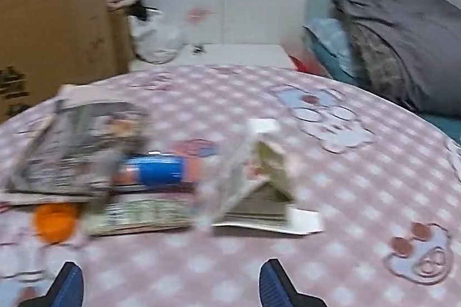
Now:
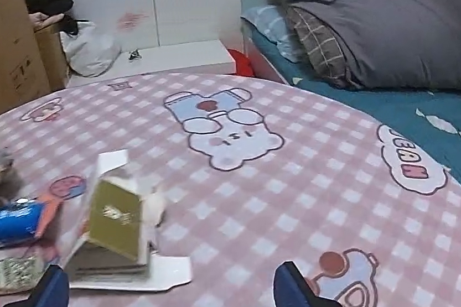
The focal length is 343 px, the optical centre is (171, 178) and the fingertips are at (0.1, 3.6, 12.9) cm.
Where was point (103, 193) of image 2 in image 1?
[261, 149]
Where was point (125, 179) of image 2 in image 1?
[274, 143]
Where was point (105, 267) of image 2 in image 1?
[250, 213]
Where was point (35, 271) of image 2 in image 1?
[186, 211]
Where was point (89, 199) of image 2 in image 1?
[246, 153]
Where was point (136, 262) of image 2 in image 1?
[278, 211]
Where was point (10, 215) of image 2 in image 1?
[155, 161]
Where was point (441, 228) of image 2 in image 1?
out of view
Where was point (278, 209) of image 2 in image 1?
[377, 186]
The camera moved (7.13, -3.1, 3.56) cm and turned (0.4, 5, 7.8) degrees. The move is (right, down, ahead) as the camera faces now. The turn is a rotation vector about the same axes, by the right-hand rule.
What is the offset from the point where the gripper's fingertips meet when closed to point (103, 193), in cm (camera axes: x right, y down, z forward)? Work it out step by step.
In image 1: (261, 149)
Lens distortion: small
Without the rotation = (261, 149) rotated by (-0.4, -5, -7.8) degrees = (225, 142)
Disparity in x = 225 - 103 = 122 px
Pixels from centre = 225 - 171 = 54 px
Depth = (focal length * move right - pixels from centre * move ahead) / disparity = (343 * 7.13 - 54 * 3.56) / 122 = (2445.59 - 192.24) / 122 = 2253.35 / 122 = 18.5 cm
Right of the camera = (x - centre x) * depth / focal length = (103 - 171) * 18.5 / 343 = -3.7 cm
Down from the camera = (y - centre y) * depth / focal length = (193 - 178) * 18.5 / 343 = 0.8 cm
Offset = (right, down, depth) - fingertips = (-3.7, 0.8, 18.5) - (0.1, 3.6, 12.9) = (-3.8, -2.8, 5.6) cm
Between the fingers? no
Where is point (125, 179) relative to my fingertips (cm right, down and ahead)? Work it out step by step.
In image 1: (274, 143)
Lens distortion: small
Without the rotation = (274, 143) rotated by (-0.4, -5, -7.8) degrees = (237, 135)
Disparity in x = 237 - 125 = 112 px
Pixels from centre = 237 - 171 = 66 px
Depth = (focal length * move right - pixels from centre * move ahead) / disparity = (343 * 7.13 - 66 * 3.56) / 112 = (2445.59 - 234.96) / 112 = 2210.63 / 112 = 19.7 cm
Right of the camera = (x - centre x) * depth / focal length = (125 - 171) * 19.7 / 343 = -2.6 cm
Down from the camera = (y - centre y) * depth / focal length = (179 - 178) * 19.7 / 343 = 0.1 cm
Offset = (right, down, depth) - fingertips = (-2.6, 0.1, 19.7) - (0.1, 3.6, 12.9) = (-2.7, -3.5, 6.8) cm
Between the fingers? no
